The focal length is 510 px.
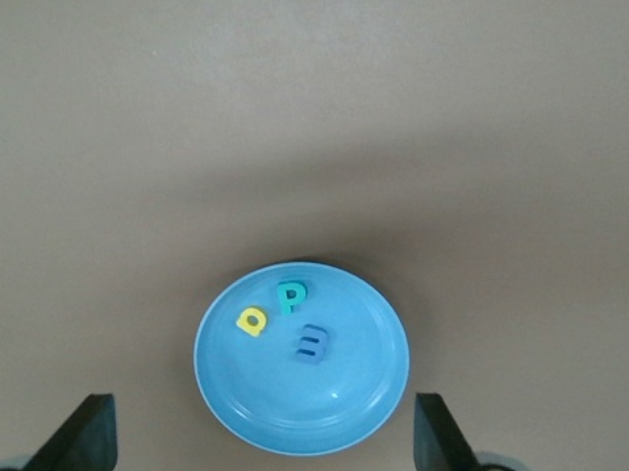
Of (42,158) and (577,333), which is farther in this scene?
(577,333)

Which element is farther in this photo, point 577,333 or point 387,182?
point 577,333

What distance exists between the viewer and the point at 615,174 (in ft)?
1.49

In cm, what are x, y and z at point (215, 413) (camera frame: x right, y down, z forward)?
(-9.4, 16.8, 48.6)

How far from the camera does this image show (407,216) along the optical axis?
18.21 inches

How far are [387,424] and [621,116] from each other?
0.36m

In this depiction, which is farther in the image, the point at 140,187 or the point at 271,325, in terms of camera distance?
the point at 271,325

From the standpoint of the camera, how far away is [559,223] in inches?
18.33

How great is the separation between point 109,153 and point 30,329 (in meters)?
0.20

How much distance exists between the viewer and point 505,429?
52.4 cm

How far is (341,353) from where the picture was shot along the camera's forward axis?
1.614 feet

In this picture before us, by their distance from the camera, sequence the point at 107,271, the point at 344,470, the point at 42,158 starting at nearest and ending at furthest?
the point at 42,158 → the point at 107,271 → the point at 344,470

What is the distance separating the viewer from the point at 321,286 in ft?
1.55

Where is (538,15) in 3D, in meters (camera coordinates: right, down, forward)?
(0.185, -0.182, 0.417)

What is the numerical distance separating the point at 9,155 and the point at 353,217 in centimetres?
31.3

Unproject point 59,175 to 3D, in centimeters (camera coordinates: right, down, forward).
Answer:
(-22.9, -5.4, 44.8)

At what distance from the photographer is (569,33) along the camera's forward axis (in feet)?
1.38

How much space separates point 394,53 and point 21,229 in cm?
37.1

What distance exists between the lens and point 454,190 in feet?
1.50

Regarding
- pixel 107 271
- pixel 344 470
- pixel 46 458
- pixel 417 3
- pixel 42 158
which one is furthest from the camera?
pixel 344 470

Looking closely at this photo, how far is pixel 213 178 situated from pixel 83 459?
1.121ft

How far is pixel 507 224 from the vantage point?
46.5 cm

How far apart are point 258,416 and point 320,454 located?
81mm
